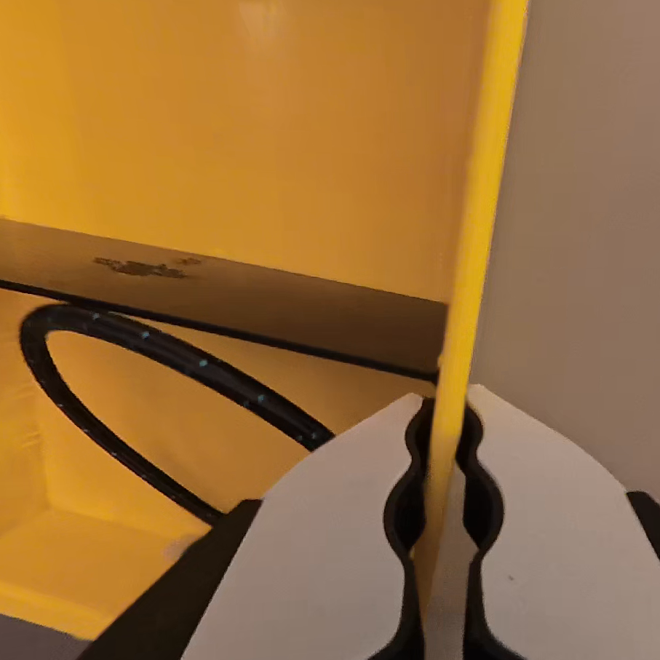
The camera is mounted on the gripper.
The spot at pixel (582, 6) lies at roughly 17.1 centimetres from the camera.
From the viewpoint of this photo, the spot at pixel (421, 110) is 18.9 centimetres away.
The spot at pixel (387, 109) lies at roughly 19.3 centimetres from the camera.
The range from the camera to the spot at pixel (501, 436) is 10.5 centimetres.
